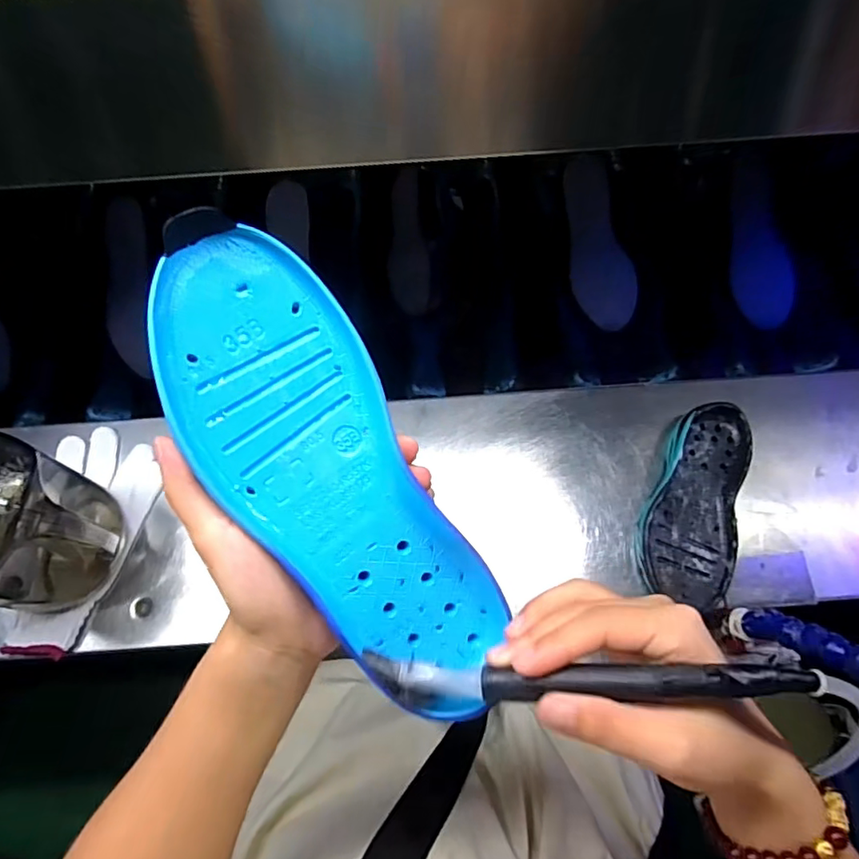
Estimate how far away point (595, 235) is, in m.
0.68
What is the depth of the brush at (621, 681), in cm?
22.5
